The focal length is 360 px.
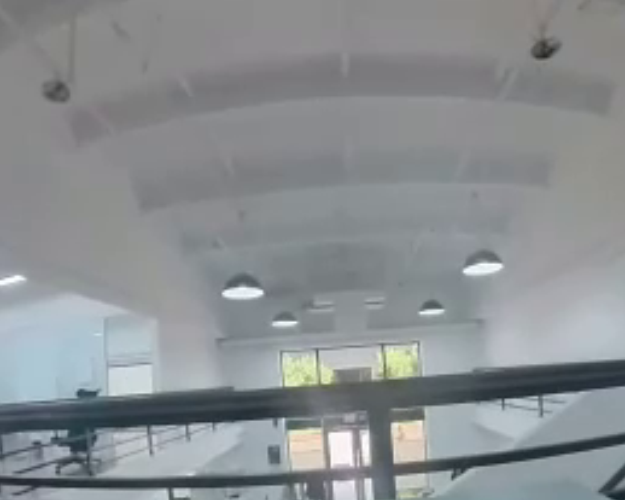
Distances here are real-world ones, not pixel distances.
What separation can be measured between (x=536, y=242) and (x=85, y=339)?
23.182 ft

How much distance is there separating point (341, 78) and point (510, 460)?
363.6cm

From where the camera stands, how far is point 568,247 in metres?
4.089

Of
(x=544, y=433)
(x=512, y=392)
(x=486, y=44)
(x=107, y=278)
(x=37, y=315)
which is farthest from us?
(x=37, y=315)

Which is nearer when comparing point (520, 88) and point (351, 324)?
point (520, 88)

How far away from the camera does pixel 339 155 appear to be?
454.3 centimetres

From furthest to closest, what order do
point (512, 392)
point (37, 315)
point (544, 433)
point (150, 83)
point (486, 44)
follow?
1. point (37, 315)
2. point (150, 83)
3. point (486, 44)
4. point (544, 433)
5. point (512, 392)

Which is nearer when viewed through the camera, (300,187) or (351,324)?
(300,187)

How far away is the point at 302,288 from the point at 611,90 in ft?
16.425

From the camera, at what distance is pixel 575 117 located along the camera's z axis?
3.565 m

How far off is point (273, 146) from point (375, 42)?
165.7 cm

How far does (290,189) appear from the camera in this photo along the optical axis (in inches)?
194.30

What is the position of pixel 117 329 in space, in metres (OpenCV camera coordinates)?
(-3.055, 1.077, 5.340)

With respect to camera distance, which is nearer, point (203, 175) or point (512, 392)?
point (512, 392)

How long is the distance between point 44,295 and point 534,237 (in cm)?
752.3

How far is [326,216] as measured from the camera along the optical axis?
18.115 feet

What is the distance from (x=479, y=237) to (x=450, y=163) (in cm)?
182.6

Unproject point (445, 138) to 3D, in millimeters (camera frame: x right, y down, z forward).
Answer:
(1482, -1338, 4183)

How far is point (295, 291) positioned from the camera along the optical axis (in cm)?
617.7

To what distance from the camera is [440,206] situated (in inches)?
206.02

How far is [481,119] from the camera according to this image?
3.880 metres

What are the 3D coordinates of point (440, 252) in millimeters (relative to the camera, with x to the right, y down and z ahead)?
(2120, -24, 5981)

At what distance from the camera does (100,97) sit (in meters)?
3.529
